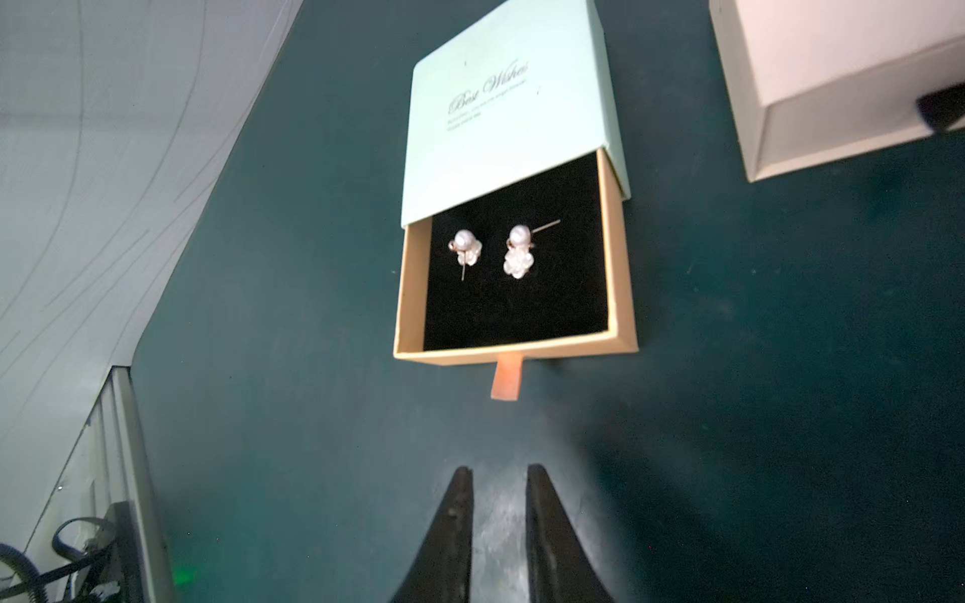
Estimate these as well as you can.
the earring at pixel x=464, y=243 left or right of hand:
left
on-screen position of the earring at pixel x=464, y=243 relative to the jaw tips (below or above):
above
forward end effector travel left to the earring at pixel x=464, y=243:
7.0 cm
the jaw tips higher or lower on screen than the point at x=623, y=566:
higher
